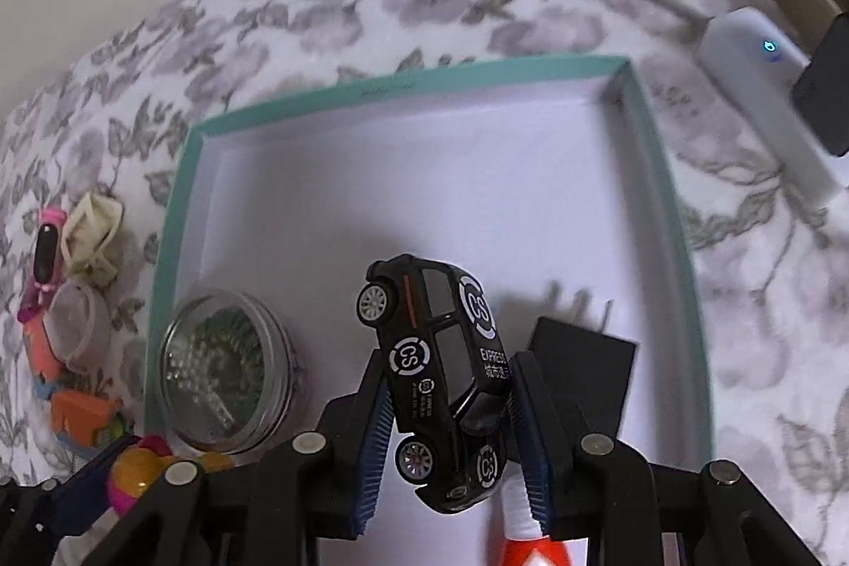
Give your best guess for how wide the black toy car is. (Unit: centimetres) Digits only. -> 3.1
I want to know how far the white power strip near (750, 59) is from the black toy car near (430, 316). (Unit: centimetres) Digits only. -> 20.7
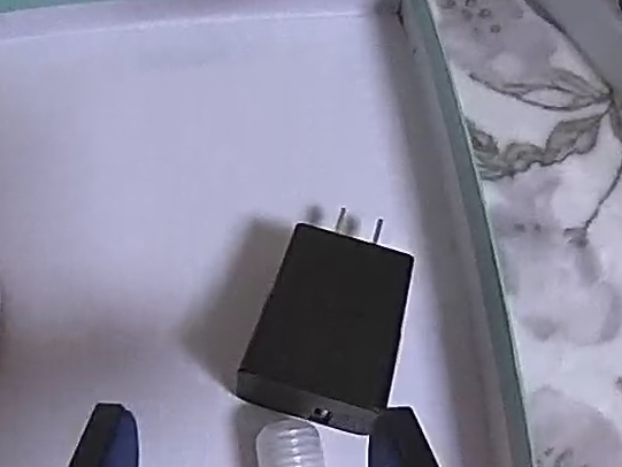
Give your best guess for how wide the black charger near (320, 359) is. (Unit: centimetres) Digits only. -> 3.9
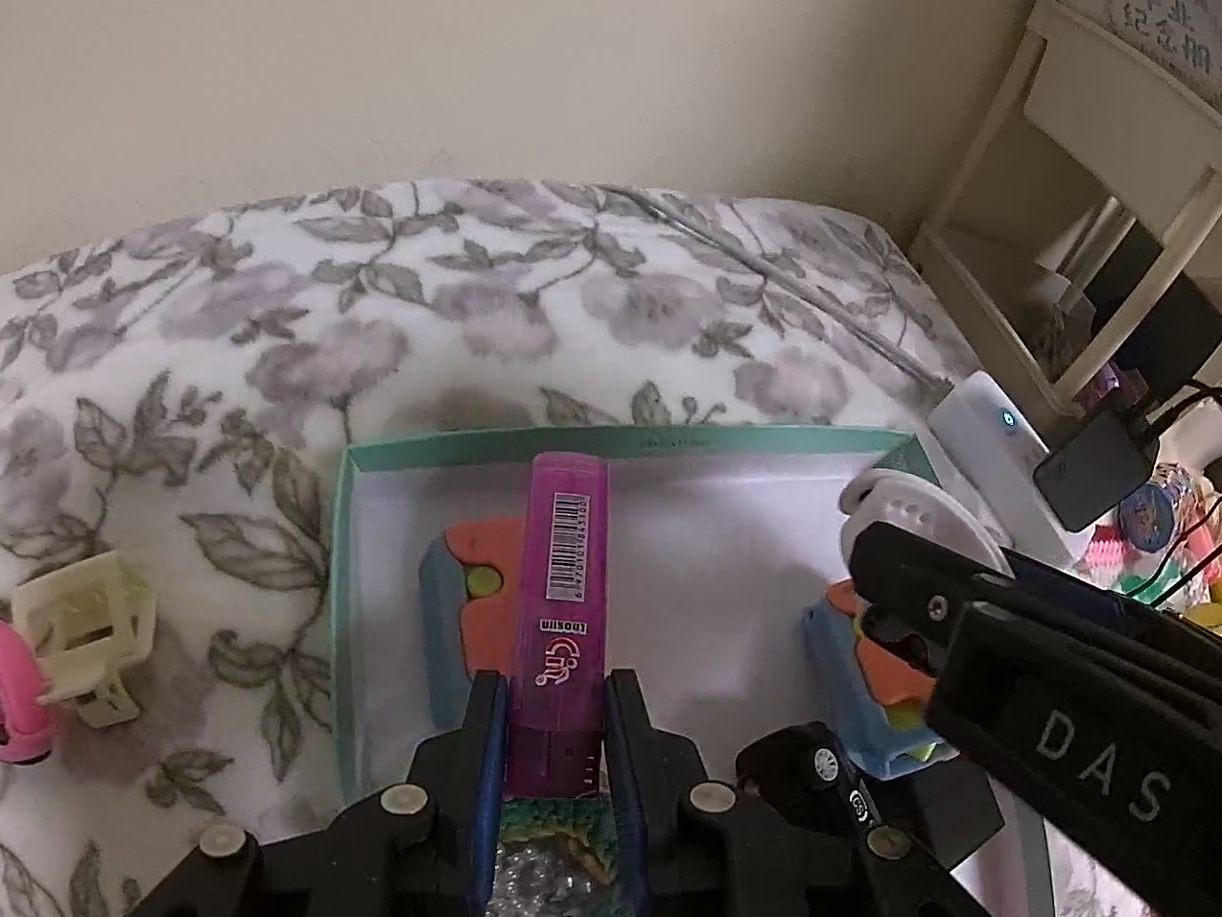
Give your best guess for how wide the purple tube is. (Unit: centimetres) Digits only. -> 1.8
